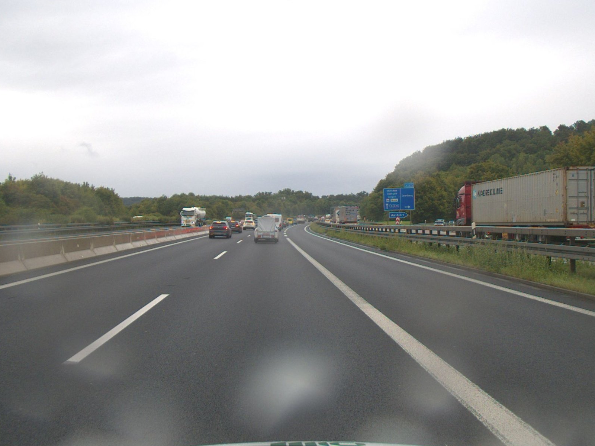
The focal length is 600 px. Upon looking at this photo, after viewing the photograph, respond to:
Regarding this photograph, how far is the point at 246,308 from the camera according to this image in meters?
10.7

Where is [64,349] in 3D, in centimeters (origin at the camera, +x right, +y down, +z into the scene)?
(-279, 145, 715)

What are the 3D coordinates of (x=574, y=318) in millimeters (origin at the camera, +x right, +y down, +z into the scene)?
(4518, 1491, 9899)

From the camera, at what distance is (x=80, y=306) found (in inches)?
419

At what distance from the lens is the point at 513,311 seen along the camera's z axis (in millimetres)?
10602

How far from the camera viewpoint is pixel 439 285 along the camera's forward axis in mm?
14835

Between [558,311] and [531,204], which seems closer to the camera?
[558,311]

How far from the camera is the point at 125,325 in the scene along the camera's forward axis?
870 cm

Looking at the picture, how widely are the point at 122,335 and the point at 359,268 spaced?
13156 mm

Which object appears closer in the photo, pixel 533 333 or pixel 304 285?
pixel 533 333

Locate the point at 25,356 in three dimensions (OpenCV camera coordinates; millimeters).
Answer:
(-3114, 1467, 6838)

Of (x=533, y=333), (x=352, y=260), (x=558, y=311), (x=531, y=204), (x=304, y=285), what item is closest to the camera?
(x=533, y=333)

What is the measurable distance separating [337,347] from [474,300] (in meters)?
5.52

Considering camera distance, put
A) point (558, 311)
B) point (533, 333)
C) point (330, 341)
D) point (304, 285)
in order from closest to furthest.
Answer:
point (330, 341) < point (533, 333) < point (558, 311) < point (304, 285)

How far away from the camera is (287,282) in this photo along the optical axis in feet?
49.1

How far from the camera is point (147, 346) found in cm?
735

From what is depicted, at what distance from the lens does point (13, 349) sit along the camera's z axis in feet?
23.2

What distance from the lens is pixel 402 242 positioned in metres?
31.8

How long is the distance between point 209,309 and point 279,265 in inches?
401

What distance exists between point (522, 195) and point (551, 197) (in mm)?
3246

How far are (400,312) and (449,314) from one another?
0.83 m

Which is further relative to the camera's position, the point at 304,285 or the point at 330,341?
the point at 304,285

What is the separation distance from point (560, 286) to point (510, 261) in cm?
346
